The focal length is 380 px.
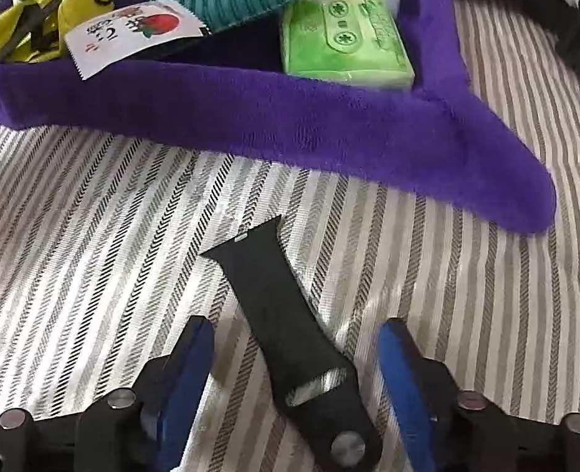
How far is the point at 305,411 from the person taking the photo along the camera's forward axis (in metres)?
0.11

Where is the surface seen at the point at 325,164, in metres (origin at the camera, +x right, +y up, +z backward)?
(0.014, 0.028, -0.148)

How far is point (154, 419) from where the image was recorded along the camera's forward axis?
0.233 ft

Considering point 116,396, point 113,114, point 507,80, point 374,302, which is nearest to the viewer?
point 116,396

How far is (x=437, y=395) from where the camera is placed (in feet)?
0.26

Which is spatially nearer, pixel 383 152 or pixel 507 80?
pixel 383 152

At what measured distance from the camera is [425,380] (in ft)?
0.28

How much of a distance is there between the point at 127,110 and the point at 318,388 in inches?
5.37

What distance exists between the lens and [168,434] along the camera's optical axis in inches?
2.84

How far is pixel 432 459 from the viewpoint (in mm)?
64

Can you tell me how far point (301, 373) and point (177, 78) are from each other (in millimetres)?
115

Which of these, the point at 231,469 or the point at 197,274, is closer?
the point at 231,469

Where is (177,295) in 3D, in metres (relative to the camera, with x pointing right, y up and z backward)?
(-0.040, -0.021, -0.131)

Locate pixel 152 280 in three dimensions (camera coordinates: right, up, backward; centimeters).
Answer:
(-5.0, -1.6, -13.5)

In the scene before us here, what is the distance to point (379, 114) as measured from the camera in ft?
0.41

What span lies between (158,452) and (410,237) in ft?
0.36

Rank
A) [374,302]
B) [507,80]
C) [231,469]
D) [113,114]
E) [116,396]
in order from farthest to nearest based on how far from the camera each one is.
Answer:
[507,80] → [113,114] → [374,302] → [231,469] → [116,396]

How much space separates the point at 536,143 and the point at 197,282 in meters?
0.17

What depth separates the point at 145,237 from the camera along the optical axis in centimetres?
14.2

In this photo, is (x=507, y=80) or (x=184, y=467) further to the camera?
(x=507, y=80)

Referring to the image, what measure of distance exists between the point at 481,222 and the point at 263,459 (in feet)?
0.39

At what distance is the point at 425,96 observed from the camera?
4.87 inches

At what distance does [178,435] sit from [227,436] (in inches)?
1.42
